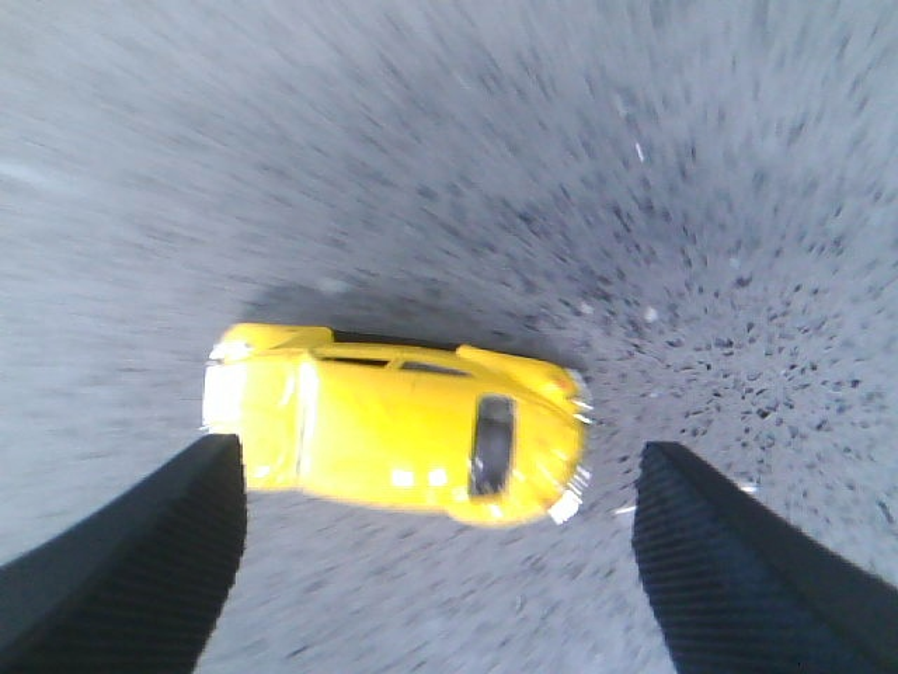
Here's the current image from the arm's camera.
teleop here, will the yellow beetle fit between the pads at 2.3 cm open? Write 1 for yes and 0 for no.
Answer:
0
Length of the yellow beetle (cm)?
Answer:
10.0 cm
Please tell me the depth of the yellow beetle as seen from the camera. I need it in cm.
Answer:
16.9 cm
